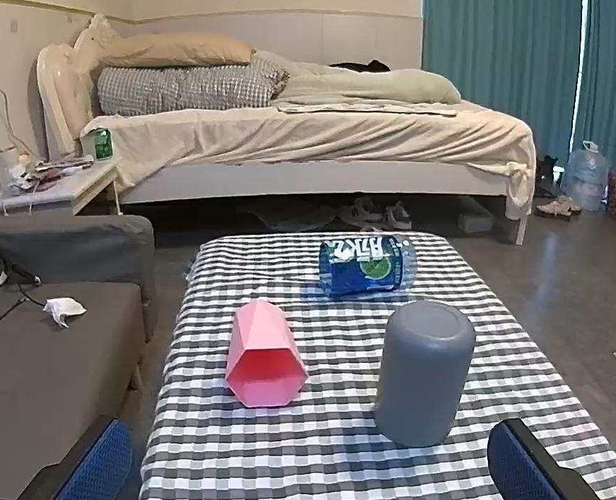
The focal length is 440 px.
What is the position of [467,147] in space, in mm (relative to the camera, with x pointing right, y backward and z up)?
(693, -1783, 460)

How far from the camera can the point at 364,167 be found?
179.0cm

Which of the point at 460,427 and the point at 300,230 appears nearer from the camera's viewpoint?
the point at 460,427

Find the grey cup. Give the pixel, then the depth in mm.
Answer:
(422,373), 295 mm

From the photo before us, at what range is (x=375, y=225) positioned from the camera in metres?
2.012

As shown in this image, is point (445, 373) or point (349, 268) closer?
point (445, 373)

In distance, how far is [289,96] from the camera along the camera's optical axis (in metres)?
2.115

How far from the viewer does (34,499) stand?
0.065 meters

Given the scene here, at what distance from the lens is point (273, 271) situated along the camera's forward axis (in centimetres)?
59.8

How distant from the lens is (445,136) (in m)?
1.773

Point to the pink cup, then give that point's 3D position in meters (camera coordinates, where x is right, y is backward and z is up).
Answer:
(265, 356), at (-0.035, -0.347, -0.086)

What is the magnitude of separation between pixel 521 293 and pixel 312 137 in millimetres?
1047

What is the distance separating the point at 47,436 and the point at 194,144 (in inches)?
53.85

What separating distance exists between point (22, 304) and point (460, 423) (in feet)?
3.273

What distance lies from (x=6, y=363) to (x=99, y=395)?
0.235 metres

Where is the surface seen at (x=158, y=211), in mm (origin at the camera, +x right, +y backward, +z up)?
(-746, -2095, 205)

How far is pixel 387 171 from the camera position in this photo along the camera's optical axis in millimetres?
1807

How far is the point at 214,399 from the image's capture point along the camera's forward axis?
0.372 metres

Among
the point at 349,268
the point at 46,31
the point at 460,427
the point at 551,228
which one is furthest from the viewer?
the point at 551,228
